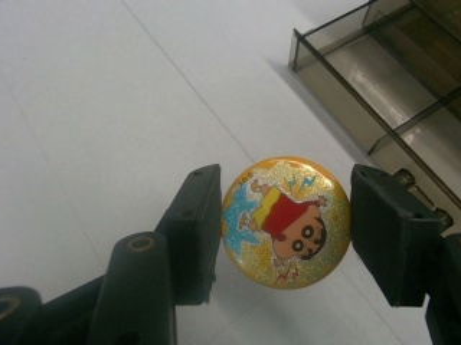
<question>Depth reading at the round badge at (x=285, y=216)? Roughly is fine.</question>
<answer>around 0.09m</answer>
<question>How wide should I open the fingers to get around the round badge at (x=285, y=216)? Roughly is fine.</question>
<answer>around 0.04m</answer>
